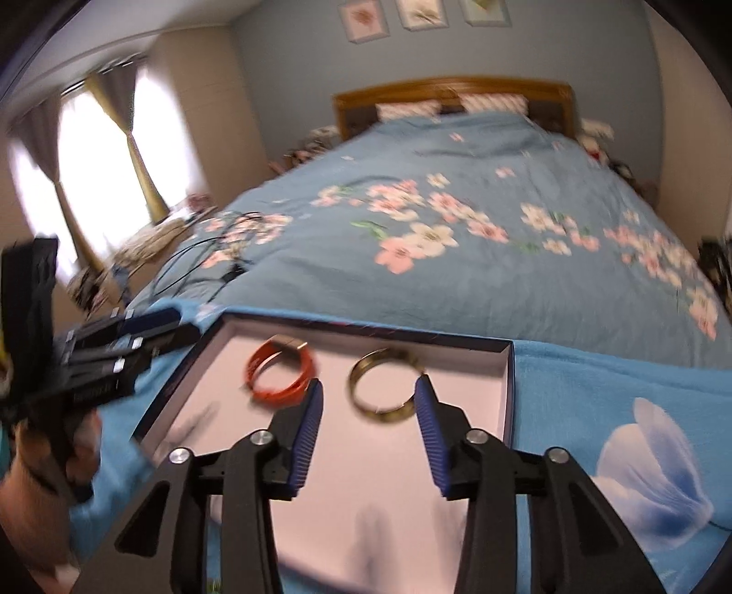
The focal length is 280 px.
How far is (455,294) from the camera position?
0.383 m

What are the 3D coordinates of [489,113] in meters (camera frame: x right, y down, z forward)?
(0.736, -1.226, 1.248)

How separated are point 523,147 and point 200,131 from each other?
2.412 meters

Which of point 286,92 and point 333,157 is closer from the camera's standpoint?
point 333,157

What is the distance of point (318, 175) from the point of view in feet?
3.487

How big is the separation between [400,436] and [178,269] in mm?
896

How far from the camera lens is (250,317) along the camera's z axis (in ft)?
0.944

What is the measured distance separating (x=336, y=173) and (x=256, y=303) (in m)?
0.678

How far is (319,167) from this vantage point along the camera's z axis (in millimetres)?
1198

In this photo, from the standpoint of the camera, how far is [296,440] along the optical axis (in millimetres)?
79

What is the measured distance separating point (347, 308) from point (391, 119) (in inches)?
67.81

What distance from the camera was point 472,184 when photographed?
2.342ft

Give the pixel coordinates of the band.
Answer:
(279, 375)

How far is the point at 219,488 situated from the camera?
0.205ft

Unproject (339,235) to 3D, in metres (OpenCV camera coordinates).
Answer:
(-0.054, -0.152, 0.512)

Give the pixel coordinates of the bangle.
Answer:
[383,388]

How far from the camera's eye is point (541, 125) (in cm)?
125.1

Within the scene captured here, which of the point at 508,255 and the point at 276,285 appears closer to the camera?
the point at 508,255

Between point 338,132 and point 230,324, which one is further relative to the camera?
point 338,132
